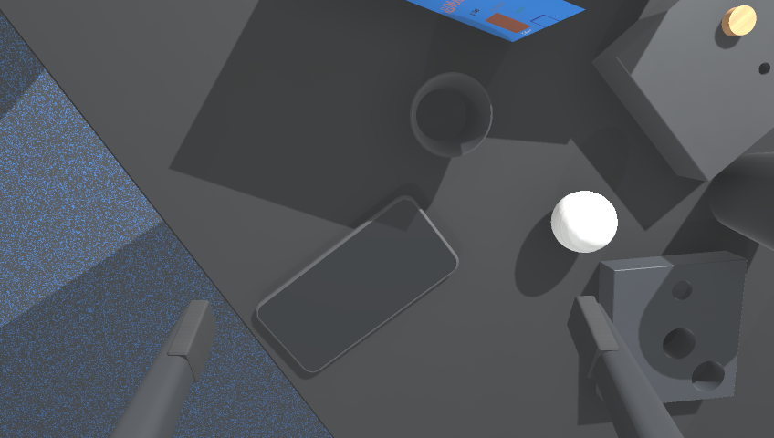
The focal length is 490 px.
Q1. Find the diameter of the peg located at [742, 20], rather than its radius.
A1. 0.017 metres

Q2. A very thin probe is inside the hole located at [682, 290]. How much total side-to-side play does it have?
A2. 0.015 metres

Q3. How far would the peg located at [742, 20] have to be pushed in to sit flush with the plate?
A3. 0.006 metres

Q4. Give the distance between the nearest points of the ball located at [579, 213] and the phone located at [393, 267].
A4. 0.069 metres

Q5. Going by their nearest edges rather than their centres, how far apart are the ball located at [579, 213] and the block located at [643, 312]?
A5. 0.023 metres

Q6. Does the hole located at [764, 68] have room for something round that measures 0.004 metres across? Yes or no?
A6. yes

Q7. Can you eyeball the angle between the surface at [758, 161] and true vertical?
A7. 8 degrees

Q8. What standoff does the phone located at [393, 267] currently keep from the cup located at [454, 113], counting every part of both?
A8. 0.040 metres

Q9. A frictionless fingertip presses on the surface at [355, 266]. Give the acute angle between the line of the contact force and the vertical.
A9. 0 degrees

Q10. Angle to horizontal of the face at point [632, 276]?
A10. 0 degrees

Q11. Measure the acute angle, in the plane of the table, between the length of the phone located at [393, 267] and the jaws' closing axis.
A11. 37 degrees

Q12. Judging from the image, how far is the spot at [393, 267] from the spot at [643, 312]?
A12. 0.185 metres

